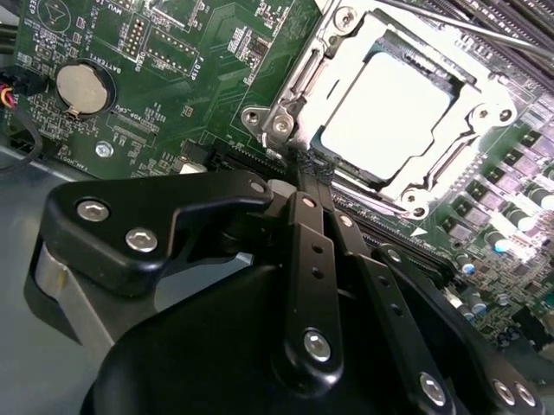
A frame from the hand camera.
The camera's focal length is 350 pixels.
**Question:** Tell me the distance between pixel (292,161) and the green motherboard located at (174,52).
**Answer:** Roughly 6.5 cm.

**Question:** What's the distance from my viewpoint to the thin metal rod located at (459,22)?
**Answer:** I'd say 12.8 cm.

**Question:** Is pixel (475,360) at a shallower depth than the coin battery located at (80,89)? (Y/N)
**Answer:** Y

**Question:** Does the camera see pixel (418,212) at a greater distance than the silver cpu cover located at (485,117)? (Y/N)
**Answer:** Y

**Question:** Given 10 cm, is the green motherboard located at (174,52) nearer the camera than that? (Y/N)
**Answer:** N

